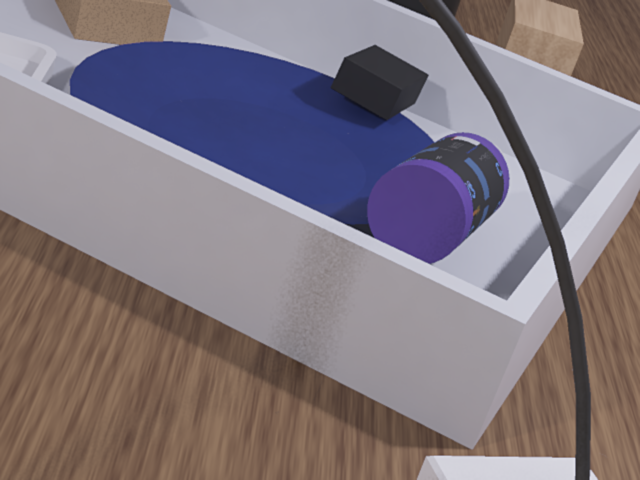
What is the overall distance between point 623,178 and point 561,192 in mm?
148

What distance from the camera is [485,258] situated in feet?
2.620

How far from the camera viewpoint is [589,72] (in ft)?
4.061

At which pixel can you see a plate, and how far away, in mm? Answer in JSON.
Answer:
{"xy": [253, 119], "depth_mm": 880}

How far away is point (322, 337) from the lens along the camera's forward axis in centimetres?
62.9

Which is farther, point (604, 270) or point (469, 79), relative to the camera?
point (469, 79)

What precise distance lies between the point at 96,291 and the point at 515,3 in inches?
20.58

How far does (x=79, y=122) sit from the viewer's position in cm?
64.8

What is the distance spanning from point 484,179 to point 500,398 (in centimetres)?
14.3

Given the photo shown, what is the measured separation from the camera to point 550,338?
2.416ft

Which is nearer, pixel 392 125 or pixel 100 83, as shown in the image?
pixel 100 83

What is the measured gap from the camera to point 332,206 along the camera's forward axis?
0.788 meters

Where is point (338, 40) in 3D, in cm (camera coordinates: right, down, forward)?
(1.5, -15.9, 99.7)

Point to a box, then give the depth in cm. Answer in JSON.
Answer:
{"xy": [379, 81], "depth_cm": 88.8}

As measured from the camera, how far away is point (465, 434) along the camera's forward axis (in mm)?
613

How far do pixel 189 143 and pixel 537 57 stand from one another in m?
0.320

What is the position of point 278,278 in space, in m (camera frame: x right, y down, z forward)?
(-0.021, 0.019, 0.629)

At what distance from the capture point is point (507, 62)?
3.104ft

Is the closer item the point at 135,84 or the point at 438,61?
the point at 135,84
